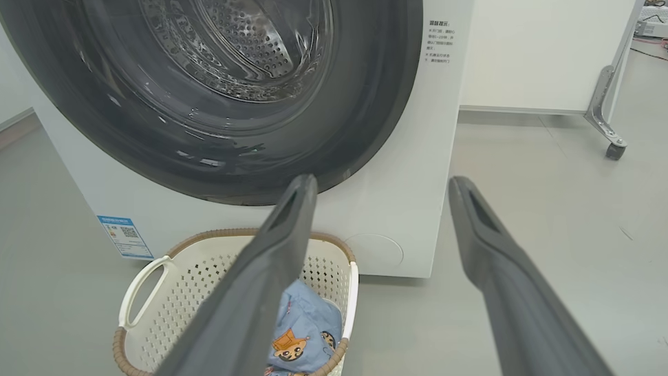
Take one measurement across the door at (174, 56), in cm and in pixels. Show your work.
Physical span ≈ 41.3 cm
Edge pixels: (19, 56), (418, 56)
Span in the image = 418 − 19 = 399 px
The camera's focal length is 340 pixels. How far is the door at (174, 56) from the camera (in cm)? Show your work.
Depth = focal length × physical span ÷ span in the image = 340 × 41.3 ÷ 399 = 35.2 cm
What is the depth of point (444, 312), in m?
0.563
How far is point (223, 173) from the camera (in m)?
0.425
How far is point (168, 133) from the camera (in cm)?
41.5
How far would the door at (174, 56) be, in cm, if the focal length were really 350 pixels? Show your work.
Depth = focal length × physical span ÷ span in the image = 350 × 41.3 ÷ 399 = 36.2 cm
